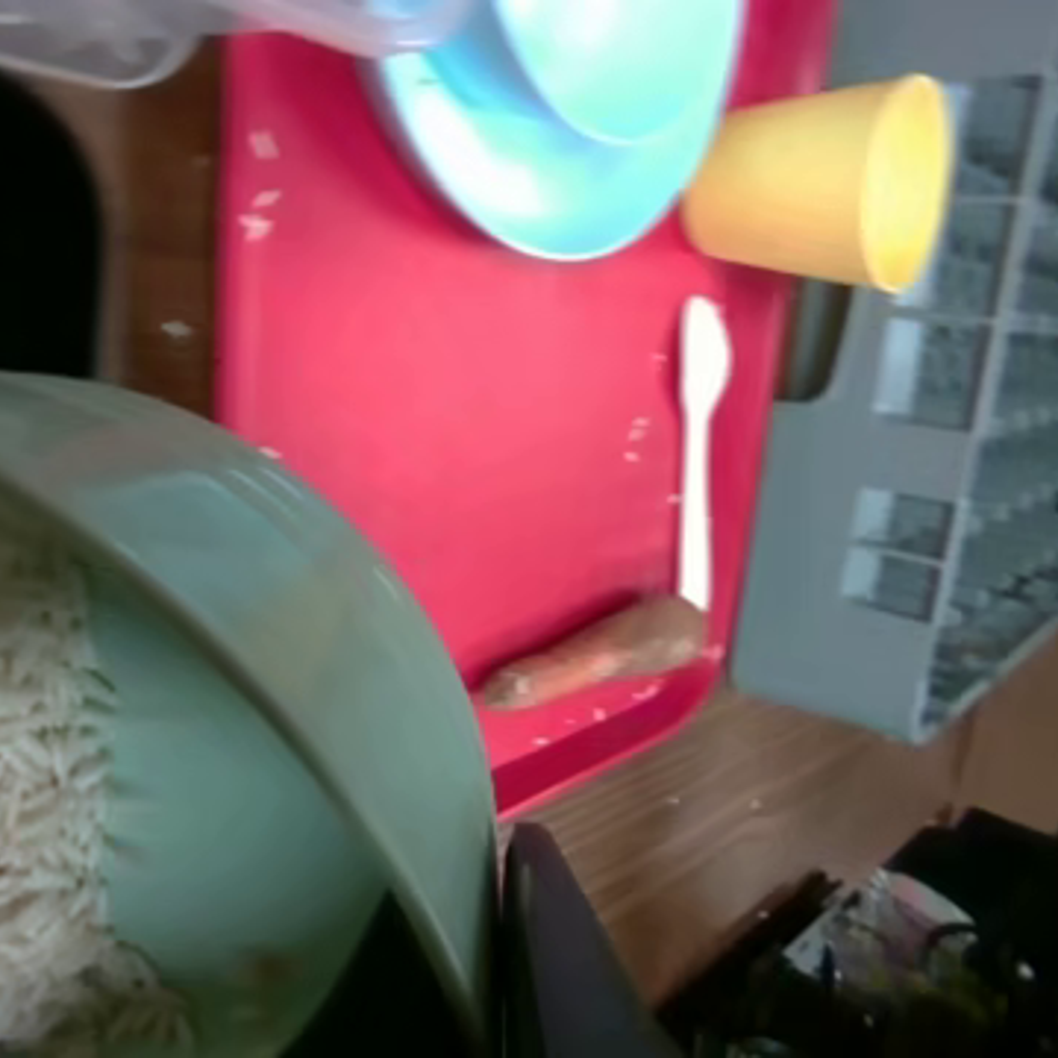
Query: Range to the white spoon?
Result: 414 mm
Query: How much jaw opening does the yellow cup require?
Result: 64 mm
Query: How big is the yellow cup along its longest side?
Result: 95 mm
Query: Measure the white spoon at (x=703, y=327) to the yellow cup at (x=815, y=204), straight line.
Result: 81 mm
